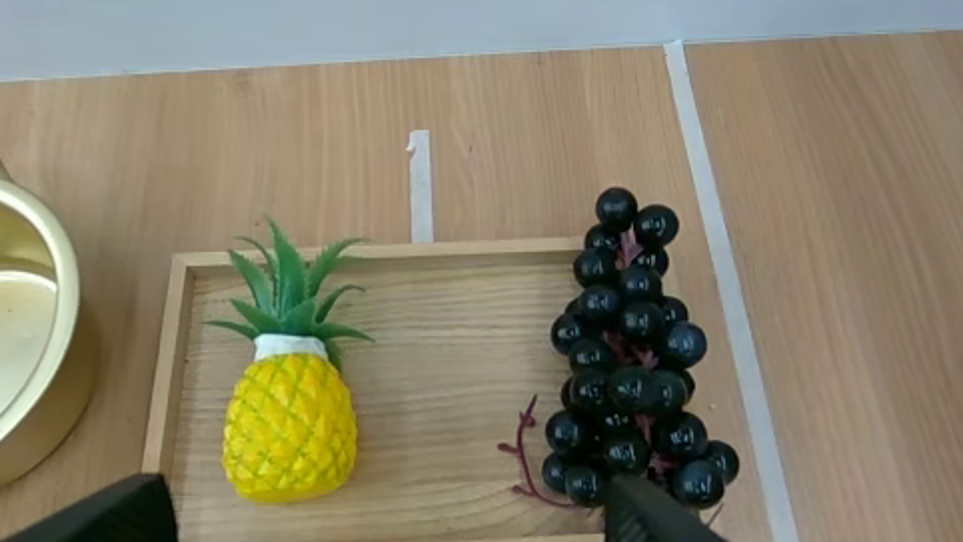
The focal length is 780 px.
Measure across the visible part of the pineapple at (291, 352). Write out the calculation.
Real size ≈ 12.4 cm
Endpoints: (281, 229), (303, 499)
Size in pixels = sqrt((303 - 281)^2 + (499 - 229)^2) = 271 px
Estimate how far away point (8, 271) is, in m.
0.399
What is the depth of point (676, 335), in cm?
34.3
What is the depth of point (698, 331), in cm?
34.2
